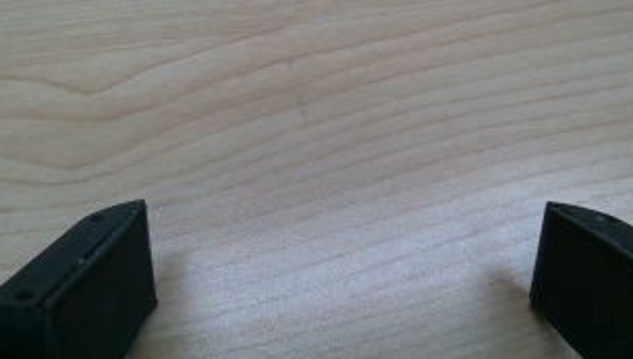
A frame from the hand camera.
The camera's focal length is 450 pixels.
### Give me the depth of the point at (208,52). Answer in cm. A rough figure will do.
14

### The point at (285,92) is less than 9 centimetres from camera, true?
no

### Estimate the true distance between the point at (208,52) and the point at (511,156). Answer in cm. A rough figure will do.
9

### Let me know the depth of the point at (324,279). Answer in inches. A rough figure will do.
4

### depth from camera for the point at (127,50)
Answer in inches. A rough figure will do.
5

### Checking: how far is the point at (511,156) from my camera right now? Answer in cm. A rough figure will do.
12

